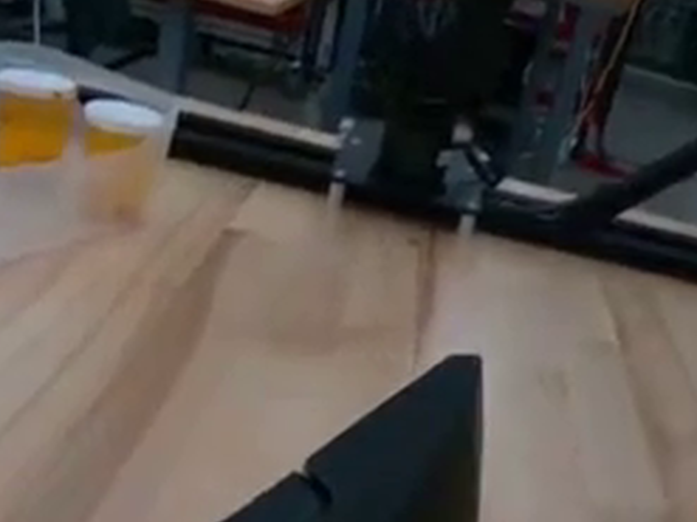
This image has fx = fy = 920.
Question: How far is point x=396, y=55 from me, looking through this camera? No need to be exact.
Answer: 729 millimetres

Question: dist point x=396, y=55 to point x=650, y=63? No need to be exact.
Answer: 4343 millimetres

Question: Find the distance between point x=430, y=303 and point x=376, y=215. No need to be exact.
Answer: 162 millimetres

